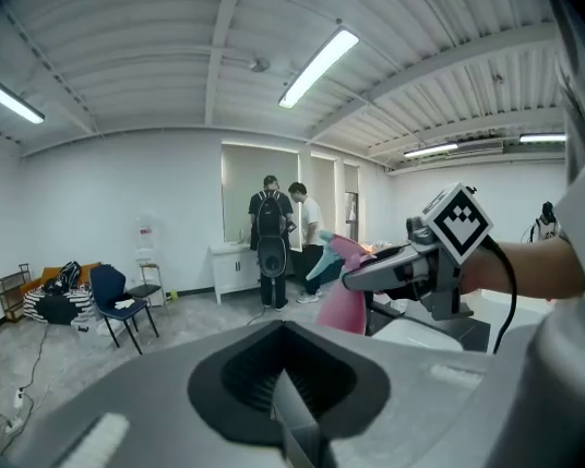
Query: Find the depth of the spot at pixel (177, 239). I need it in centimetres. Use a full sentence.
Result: The spot at pixel (177, 239) sits 212.1 cm from the camera.
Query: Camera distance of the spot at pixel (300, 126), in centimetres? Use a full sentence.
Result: From the viewpoint of this photo, the spot at pixel (300, 126) is 266.6 cm away.
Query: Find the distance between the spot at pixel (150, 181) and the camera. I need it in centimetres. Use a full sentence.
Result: In this image, the depth of the spot at pixel (150, 181) is roughly 186.0 cm.
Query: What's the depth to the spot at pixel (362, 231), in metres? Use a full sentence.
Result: The camera sees the spot at pixel (362, 231) at a depth of 4.056 m.
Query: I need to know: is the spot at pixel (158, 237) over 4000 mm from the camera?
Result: No.
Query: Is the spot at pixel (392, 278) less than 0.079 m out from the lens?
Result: No.
